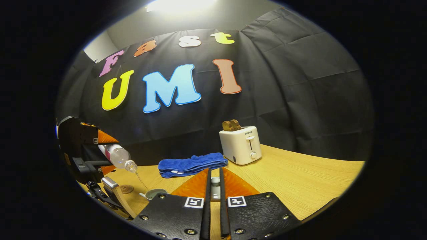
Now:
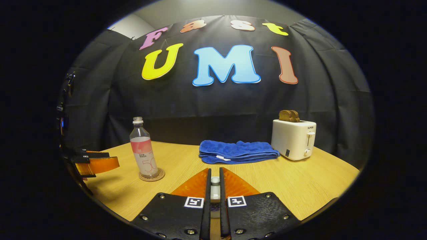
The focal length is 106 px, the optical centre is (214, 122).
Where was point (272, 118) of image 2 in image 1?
[219, 130]
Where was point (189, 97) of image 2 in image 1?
[143, 123]
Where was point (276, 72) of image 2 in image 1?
[217, 85]
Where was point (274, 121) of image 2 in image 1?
[219, 132]
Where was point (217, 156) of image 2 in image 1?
[172, 171]
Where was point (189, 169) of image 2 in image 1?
[151, 184]
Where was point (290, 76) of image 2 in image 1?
[232, 86]
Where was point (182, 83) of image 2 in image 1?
[136, 111]
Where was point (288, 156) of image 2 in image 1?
[236, 162]
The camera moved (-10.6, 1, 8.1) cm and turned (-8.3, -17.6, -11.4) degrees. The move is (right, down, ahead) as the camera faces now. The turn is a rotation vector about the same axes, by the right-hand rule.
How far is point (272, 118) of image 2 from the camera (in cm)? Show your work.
Same point in image 1: (219, 130)
Lens distortion: too large to triangulate
Depth ≈ 55.9 cm
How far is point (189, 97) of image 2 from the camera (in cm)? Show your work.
Same point in image 1: (143, 123)
Lens distortion: too large to triangulate
Depth ≈ 60.7 cm
